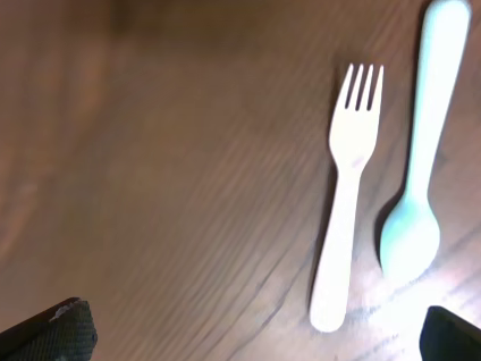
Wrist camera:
end effector to the white plastic fork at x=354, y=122 axial: 0.133 meters
Up/down (gripper camera) from the tool axis to the white plastic fork: Up
the white plastic fork lateral side relative to the gripper: Right
